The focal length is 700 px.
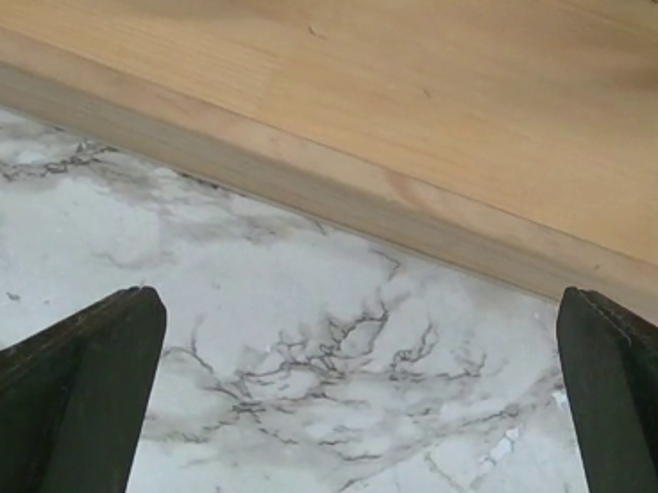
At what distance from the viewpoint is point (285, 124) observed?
37.3 cm

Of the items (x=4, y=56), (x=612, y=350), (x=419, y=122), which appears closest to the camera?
(x=612, y=350)

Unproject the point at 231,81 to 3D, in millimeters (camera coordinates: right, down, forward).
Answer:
(-51, -88, 375)

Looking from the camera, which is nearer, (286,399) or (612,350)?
(612,350)

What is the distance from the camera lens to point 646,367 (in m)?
0.098

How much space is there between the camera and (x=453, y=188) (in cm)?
37.8

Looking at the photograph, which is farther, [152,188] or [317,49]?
[317,49]

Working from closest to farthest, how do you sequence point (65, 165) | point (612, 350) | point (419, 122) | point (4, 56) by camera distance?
1. point (612, 350)
2. point (4, 56)
3. point (65, 165)
4. point (419, 122)

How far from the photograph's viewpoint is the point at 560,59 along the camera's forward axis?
16.18 inches

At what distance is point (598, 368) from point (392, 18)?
1.050ft

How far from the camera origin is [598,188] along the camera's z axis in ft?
1.282

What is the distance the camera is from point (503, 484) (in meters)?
0.339

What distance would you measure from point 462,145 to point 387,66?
0.062m

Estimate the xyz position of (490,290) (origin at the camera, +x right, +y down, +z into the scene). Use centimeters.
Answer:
(8.6, 2.3, 36.8)

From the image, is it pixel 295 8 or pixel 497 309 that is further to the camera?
pixel 295 8

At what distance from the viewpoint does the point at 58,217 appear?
347 millimetres

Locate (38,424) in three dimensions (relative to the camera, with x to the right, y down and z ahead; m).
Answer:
(-0.040, 0.025, 0.102)

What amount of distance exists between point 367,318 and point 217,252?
0.082 metres

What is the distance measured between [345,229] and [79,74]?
14.5cm

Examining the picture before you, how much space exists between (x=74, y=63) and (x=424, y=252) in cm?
18.8

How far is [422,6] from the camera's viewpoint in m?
0.407

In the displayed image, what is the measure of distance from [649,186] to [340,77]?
192 mm

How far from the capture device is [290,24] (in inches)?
15.38
